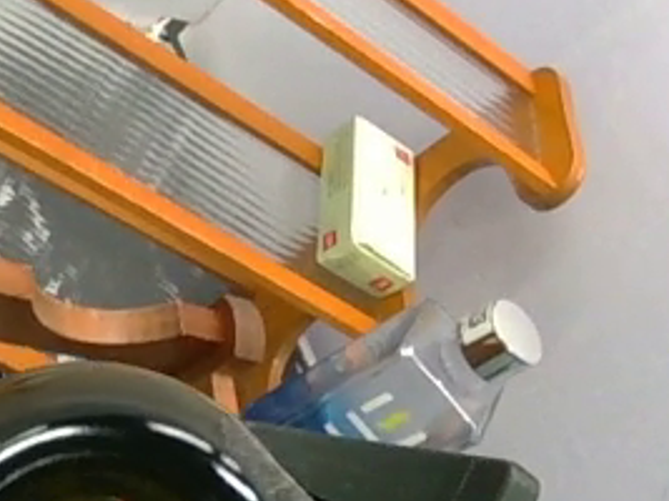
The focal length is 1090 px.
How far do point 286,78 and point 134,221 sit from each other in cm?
28.1

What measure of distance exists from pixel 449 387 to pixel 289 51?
0.422 metres

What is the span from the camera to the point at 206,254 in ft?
2.138

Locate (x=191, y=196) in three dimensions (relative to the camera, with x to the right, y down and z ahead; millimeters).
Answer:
(-92, -34, 683)

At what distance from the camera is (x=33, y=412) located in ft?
0.320

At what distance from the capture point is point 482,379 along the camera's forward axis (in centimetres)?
53.0

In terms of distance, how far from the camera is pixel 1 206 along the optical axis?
75.1cm

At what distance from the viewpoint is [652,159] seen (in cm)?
79.3

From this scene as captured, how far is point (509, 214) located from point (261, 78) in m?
0.226

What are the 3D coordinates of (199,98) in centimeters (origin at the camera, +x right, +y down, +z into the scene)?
(-9.1, -10.0, 71.7)

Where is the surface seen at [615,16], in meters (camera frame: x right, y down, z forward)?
(0.185, -0.160, 0.805)

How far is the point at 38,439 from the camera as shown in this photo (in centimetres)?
9.4

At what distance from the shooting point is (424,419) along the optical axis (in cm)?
52.7

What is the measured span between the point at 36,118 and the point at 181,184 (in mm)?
100

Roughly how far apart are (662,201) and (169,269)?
13.86 inches

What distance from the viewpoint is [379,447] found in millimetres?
271

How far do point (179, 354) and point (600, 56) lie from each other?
47.5 centimetres

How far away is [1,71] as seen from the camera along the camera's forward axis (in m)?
0.638
